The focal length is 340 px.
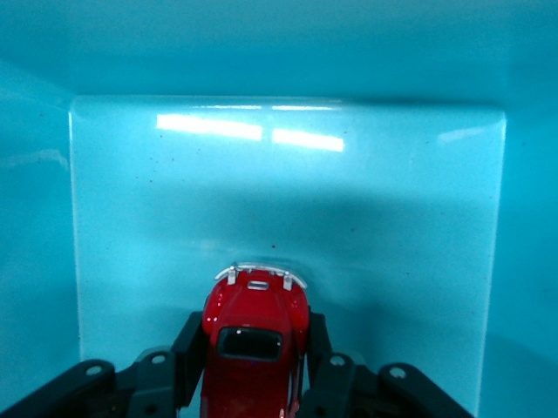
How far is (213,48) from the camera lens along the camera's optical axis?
0.109 m

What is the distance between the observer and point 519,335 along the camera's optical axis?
0.514ft

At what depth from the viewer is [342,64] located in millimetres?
118

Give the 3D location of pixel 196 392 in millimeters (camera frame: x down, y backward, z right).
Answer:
(90, -165, -42)

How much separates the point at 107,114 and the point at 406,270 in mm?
172

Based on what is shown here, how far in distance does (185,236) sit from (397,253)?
0.360ft

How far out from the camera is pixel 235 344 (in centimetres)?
12.1

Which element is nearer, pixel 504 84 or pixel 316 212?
pixel 504 84

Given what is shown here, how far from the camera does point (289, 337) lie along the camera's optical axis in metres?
0.124

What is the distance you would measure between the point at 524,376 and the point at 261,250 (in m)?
0.135

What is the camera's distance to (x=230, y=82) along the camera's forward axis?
0.466 feet

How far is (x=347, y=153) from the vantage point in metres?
0.168

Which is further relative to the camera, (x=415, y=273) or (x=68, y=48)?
(x=415, y=273)

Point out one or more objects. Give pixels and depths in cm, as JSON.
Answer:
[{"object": "red beetle toy", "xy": [255, 335], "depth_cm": 12.1}]

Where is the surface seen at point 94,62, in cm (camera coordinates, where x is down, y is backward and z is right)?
(-5.5, -12.4, -6.9)

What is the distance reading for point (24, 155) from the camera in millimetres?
146

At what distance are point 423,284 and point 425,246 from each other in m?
0.020

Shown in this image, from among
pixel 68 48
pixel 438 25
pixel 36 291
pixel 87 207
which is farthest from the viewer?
pixel 87 207
